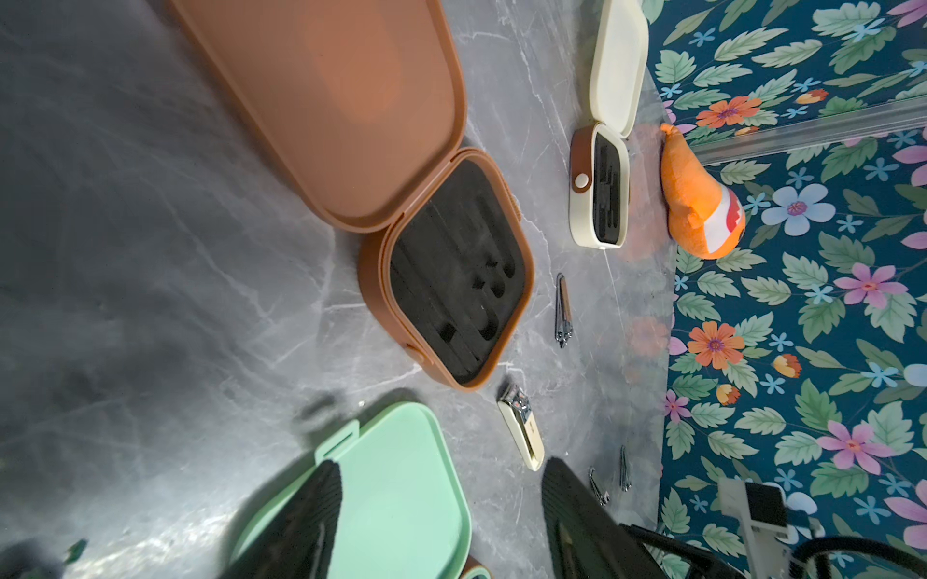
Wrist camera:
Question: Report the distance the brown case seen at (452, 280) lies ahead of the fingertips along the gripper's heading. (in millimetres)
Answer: 99 mm

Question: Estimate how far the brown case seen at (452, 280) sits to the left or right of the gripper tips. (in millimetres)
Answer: right by 2 mm

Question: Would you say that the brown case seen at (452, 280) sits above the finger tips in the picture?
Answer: yes

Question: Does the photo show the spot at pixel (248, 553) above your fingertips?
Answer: no

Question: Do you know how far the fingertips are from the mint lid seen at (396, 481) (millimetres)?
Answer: 92 mm

